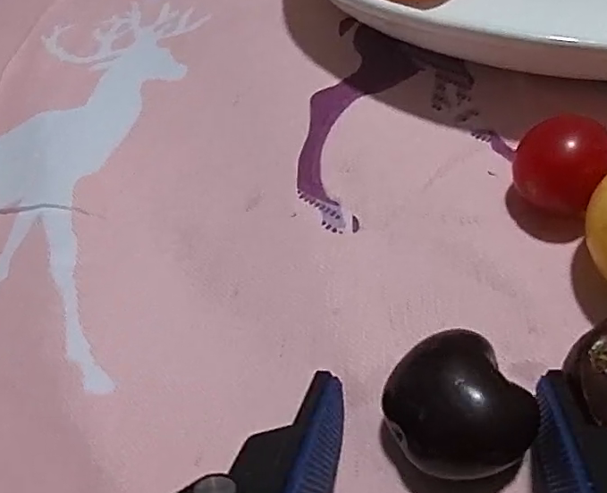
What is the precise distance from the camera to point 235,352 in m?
0.143

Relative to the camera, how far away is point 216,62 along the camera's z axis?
0.235 m

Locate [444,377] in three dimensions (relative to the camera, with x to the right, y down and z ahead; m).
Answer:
(0.027, 0.026, 0.103)

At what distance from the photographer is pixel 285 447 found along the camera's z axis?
0.311ft

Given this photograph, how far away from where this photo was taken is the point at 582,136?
0.134m

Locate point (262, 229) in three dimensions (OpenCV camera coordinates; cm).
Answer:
(-1.3, -0.5, 16.8)

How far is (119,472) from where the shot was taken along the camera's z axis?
127 mm

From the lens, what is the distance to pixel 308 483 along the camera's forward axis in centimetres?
9.1

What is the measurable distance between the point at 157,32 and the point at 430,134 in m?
0.168

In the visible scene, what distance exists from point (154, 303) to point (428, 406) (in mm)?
90

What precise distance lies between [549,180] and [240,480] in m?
0.107

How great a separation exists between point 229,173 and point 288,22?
0.099 meters

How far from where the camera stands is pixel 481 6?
213 mm

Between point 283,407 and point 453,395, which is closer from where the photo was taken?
point 453,395

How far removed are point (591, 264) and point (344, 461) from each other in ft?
0.279

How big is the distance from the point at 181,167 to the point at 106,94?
0.258 feet

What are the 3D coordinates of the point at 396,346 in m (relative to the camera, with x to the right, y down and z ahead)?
(0.023, 0.025, 0.136)

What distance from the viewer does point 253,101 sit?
0.210m

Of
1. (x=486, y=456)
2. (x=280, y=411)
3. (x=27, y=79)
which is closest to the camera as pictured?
(x=486, y=456)

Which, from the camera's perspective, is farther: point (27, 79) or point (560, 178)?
point (27, 79)

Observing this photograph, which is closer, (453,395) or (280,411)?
(453,395)

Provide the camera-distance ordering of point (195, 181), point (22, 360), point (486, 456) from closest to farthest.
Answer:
1. point (486, 456)
2. point (22, 360)
3. point (195, 181)

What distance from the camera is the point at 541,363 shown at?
0.123 m
